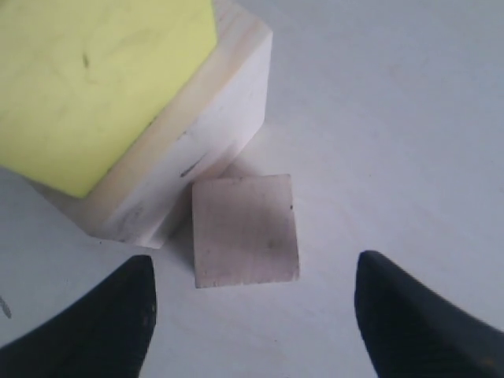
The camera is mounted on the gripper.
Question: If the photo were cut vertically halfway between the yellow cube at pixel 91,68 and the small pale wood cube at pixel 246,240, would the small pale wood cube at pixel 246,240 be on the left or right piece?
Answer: Right.

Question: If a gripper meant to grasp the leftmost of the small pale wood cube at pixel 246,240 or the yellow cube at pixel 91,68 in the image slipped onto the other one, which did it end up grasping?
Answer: The small pale wood cube.

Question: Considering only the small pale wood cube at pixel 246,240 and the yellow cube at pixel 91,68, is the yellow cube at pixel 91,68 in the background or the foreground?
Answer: The foreground.

